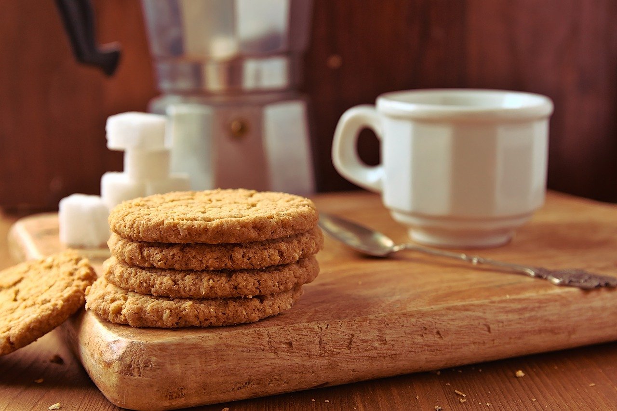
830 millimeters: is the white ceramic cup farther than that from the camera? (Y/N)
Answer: N
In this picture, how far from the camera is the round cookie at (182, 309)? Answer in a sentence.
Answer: Seen from the camera, the round cookie at (182, 309) lies at a depth of 368 millimeters.
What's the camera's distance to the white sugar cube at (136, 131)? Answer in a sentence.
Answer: From where the picture was taken, the white sugar cube at (136, 131) is about 458 millimeters away.
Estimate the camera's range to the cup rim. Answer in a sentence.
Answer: The range from the camera to the cup rim is 453 millimeters.
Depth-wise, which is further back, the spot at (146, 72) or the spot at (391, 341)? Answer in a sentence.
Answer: Checking the spot at (146, 72) against the spot at (391, 341), the farther from the camera turns out to be the spot at (146, 72).
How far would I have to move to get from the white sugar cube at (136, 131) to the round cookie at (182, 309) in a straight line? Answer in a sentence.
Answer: The vector from the white sugar cube at (136, 131) to the round cookie at (182, 309) has a length of 116 millimeters.
